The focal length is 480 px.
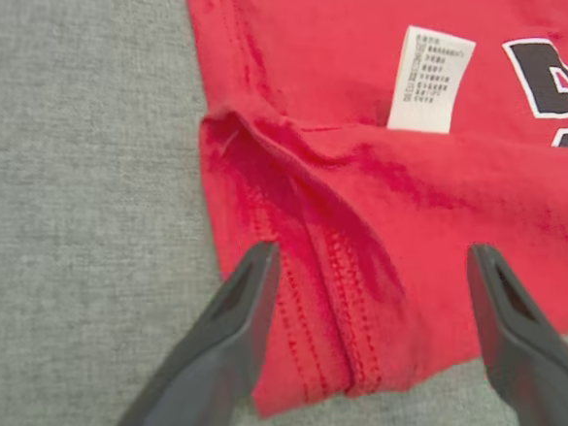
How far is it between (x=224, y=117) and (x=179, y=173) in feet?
0.069

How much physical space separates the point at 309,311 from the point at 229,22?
10.5 centimetres

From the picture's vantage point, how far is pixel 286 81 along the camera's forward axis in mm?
166

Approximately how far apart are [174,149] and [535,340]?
0.371 ft

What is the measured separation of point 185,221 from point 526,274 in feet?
0.380

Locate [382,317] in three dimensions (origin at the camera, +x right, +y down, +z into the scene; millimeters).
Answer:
(29, 31, 135)

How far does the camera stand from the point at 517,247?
15.8 centimetres

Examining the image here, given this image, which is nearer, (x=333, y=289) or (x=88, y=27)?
(x=333, y=289)

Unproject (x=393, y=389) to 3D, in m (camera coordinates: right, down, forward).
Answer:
(0.032, 0.051, 0.132)

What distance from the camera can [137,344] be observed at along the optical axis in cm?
12.4

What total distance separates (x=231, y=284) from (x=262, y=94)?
0.282 feet

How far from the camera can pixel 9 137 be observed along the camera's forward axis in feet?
0.455

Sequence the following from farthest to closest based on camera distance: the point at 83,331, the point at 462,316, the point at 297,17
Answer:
the point at 297,17 > the point at 462,316 > the point at 83,331

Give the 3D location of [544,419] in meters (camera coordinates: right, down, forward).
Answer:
(0.038, 0.030, 0.063)

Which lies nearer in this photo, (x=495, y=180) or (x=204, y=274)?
(x=204, y=274)

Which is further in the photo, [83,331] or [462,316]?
[462,316]

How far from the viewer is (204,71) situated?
16.2cm

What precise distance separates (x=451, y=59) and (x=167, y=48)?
9.3 centimetres

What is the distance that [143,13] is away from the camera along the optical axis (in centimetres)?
16.8

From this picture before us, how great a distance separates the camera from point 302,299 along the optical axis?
0.442ft

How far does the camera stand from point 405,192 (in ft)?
0.504

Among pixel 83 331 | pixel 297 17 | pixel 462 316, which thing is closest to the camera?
pixel 83 331

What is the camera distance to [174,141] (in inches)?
5.90
